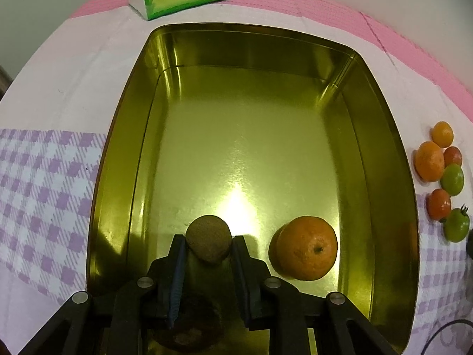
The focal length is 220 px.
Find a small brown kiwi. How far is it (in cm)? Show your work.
Position in the image: (209, 243)
Opposite edges: (192, 221), (227, 256)
Size in the image = √((227 - 192)² + (256 - 221)²) = 49 px
Physical size ≈ 2.6 cm
Depth = focal length · physical size / size in the image = 220 · 2.6 / 49 = 11.7 cm
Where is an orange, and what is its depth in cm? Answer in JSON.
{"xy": [307, 248], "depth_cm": 10.0}
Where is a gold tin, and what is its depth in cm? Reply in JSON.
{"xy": [136, 143], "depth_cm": 13.5}
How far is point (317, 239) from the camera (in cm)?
10.0
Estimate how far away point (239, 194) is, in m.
0.14
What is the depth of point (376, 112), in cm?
11.6
